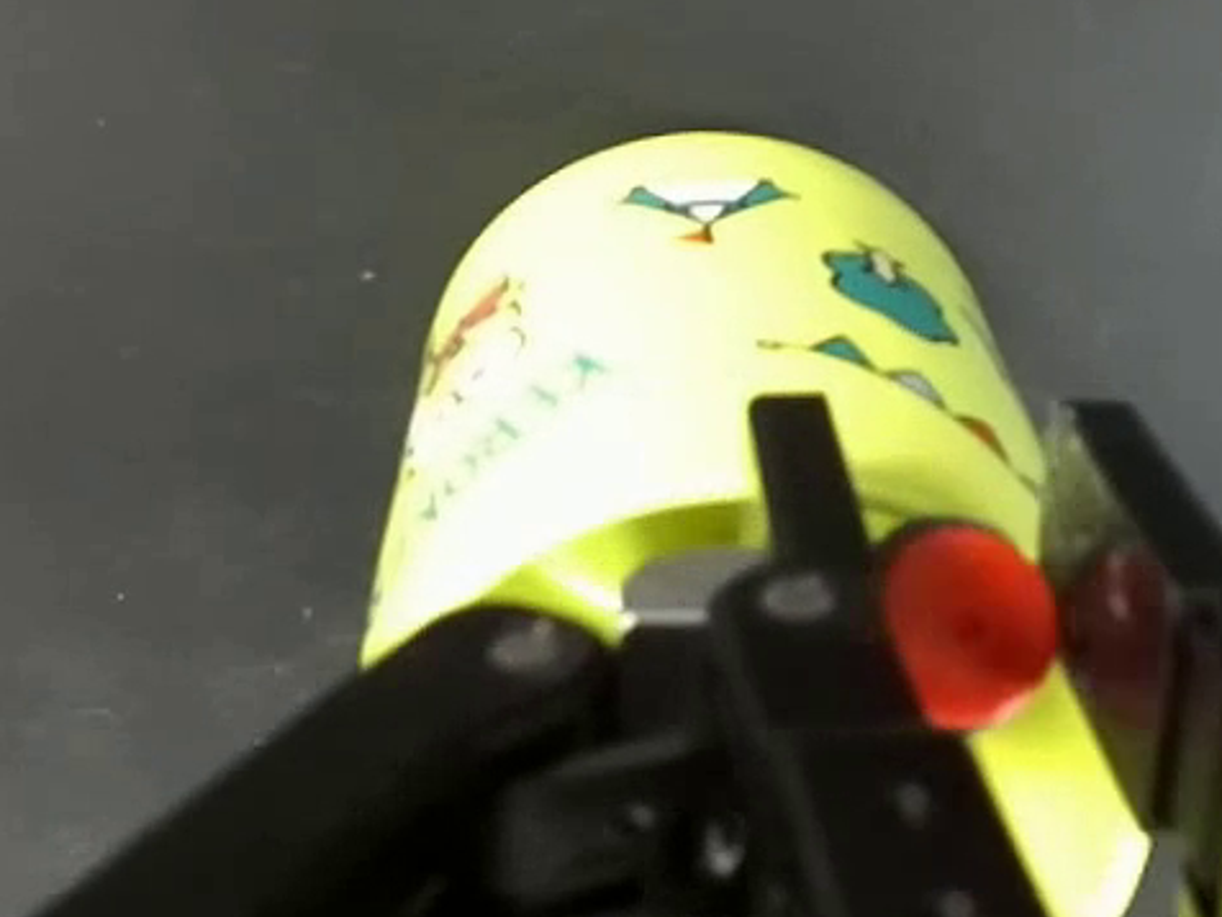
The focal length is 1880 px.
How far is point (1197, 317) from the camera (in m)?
0.285
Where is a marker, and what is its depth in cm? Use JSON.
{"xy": [969, 628], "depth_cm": 16.4}
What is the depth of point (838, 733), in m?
0.105
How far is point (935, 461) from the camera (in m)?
0.194
